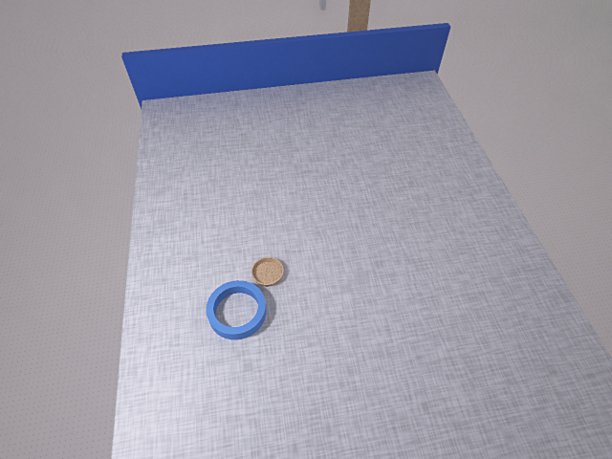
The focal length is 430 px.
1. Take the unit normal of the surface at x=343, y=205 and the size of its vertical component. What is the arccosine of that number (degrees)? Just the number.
0
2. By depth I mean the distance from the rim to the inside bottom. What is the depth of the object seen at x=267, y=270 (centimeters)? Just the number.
0.9
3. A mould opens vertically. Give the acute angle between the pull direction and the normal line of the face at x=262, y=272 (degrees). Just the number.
0
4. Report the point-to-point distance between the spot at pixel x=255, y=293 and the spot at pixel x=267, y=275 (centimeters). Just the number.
5.4
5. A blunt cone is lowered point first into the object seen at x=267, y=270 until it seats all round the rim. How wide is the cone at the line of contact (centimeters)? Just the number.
5.5
